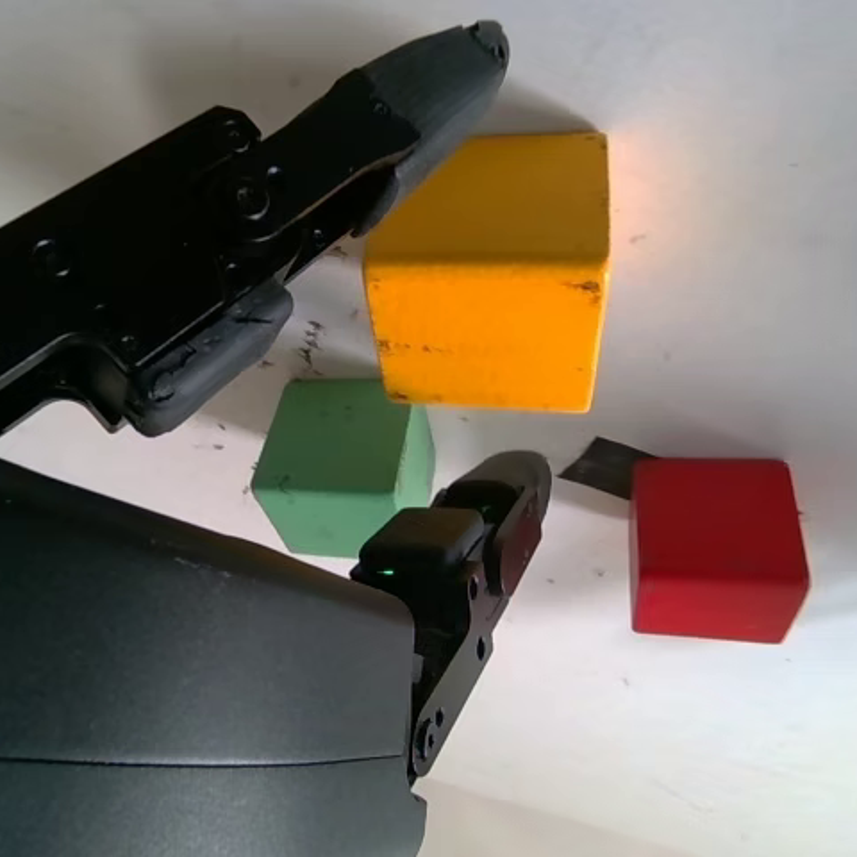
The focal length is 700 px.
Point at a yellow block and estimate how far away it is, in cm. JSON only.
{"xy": [486, 268], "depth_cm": 14.3}
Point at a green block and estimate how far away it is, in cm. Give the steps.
Pixel: (347, 459)
Opposite edges: (342, 381), (342, 556)
Span in pixels = 556 - 381 = 175 px
Physical span ≈ 6.1 cm
Distance from the camera = focal length * physical span / span in pixels = 700 * 6.1 / 175 = 24.4 cm
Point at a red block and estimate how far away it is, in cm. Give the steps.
Pixel: (720, 570)
Opposite edges: (720, 459), (720, 638)
Span in pixels = 638 - 459 = 179 px
Physical span ≈ 6.0 cm
Distance from the camera = focal length * physical span / span in pixels = 700 * 6.0 / 179 = 23.5 cm
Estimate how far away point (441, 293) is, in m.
0.150
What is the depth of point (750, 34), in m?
0.140
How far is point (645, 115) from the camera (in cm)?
15.6
